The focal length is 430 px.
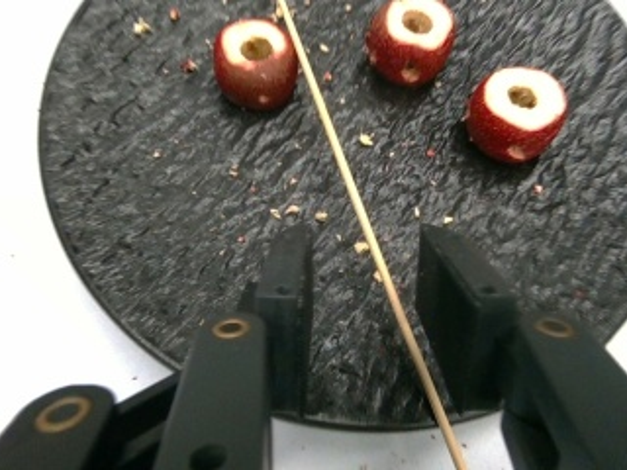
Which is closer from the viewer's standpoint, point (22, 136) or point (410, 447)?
point (410, 447)

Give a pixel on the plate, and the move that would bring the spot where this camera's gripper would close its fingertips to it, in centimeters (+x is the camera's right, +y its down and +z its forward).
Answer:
(149, 196), offset (-6.3, -1.9, 2.0)

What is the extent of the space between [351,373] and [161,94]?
111 millimetres

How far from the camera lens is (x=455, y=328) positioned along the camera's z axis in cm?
7.9

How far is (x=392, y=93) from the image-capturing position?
15.8cm

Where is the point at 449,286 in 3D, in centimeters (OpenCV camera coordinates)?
(2.6, 1.0, 8.2)

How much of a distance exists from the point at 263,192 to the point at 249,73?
0.127 ft

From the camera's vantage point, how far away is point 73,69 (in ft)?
0.462

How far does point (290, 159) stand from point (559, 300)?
95mm

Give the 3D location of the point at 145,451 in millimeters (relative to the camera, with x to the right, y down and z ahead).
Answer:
(-25, 32, 63)

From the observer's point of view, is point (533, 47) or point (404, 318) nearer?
point (404, 318)

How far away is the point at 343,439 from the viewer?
126 mm

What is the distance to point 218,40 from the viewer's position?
141 mm

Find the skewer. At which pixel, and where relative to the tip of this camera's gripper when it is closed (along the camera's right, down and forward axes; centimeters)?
(351, 188), offset (0.1, -2.3, 2.8)

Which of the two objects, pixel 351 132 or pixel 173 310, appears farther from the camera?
pixel 351 132

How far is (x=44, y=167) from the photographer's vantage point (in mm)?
127

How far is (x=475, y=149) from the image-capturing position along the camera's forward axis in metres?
0.151

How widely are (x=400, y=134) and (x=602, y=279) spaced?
7.9cm

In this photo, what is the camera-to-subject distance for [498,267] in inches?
5.22
